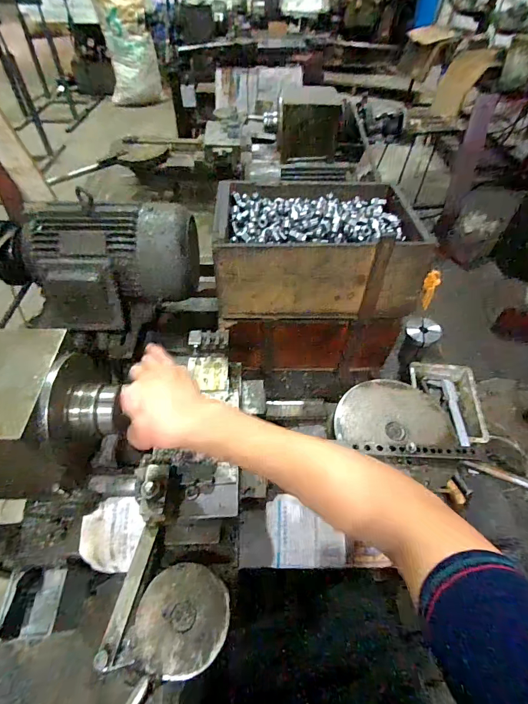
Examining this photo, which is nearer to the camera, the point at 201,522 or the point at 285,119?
the point at 201,522

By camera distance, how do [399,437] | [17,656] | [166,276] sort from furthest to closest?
[17,656] > [166,276] > [399,437]

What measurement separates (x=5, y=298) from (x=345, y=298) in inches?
26.65

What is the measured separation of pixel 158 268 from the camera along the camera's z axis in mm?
714

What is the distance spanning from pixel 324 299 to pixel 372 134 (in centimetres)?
81.7

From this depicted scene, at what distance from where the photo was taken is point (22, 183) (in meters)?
0.798

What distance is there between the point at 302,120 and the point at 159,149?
1.615 feet

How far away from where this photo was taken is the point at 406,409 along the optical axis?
579mm

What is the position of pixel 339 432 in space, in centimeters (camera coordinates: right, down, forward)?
(11.7, 12.5, 54.5)

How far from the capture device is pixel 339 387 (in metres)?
0.771

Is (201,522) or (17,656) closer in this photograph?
(201,522)

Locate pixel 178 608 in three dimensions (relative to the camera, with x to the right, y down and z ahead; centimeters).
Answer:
(-9.3, 28.0, 38.5)

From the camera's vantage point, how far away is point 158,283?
72.5cm

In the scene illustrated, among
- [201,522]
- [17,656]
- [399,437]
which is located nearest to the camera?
[201,522]

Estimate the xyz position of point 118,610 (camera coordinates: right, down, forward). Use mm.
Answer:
(-155, 276, 377)

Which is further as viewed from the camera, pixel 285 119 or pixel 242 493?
pixel 285 119

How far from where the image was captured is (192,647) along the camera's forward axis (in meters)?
0.366

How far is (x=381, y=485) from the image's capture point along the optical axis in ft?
0.983

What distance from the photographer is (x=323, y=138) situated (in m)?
1.148

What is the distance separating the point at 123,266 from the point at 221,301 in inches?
7.98

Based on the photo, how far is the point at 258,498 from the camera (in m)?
0.496

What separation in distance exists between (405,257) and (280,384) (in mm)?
357

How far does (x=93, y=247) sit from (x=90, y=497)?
425 mm
